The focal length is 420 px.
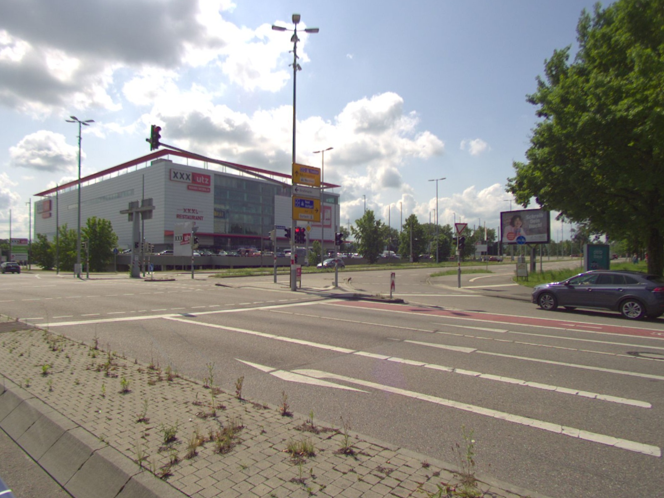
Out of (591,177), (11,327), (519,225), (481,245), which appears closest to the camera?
(11,327)

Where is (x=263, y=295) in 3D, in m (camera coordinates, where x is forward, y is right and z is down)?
(18.74, -3.12, 2.02)

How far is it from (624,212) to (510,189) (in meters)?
5.72

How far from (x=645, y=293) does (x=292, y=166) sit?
14.7 m

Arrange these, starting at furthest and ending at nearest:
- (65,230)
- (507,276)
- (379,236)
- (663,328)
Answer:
1. (379,236)
2. (65,230)
3. (507,276)
4. (663,328)

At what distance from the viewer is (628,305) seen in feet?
45.1

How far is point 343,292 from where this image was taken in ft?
68.0

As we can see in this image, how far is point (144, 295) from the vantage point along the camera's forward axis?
17.5 m

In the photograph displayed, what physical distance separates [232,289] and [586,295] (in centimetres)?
1549

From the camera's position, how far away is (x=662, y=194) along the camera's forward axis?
22910mm

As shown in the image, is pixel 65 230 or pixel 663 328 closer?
pixel 663 328

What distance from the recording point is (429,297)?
1978 cm

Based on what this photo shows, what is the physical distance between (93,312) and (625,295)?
1601 cm

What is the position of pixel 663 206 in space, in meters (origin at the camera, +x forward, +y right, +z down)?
(21.07, 15.62, -1.94)

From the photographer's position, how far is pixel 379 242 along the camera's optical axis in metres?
77.8

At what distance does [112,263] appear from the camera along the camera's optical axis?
60.2m

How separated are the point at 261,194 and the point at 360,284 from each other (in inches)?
1384

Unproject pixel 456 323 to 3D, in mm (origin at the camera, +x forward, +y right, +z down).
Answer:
(11314, 3250, 1905)

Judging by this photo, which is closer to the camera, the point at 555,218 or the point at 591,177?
the point at 591,177

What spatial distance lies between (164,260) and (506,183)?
47279 mm

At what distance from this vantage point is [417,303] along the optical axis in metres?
16.5

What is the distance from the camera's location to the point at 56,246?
65.1 metres

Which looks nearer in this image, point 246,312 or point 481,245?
point 246,312
